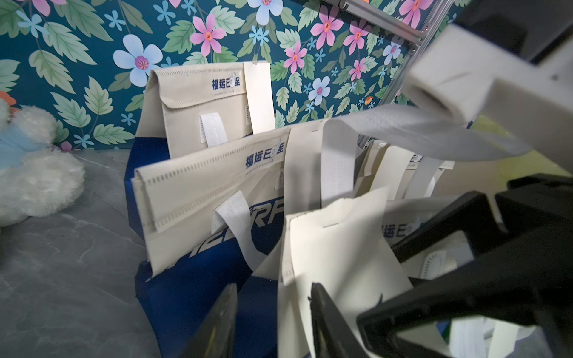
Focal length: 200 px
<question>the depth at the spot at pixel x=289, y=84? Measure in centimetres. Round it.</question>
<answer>about 60 cm</answer>
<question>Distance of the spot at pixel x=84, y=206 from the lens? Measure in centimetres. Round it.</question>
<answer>about 35 cm</answer>
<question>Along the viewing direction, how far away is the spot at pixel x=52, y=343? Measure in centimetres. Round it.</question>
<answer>about 23 cm</answer>
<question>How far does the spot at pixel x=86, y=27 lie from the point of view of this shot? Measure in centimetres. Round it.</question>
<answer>about 35 cm</answer>
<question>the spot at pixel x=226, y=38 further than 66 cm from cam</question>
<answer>no</answer>
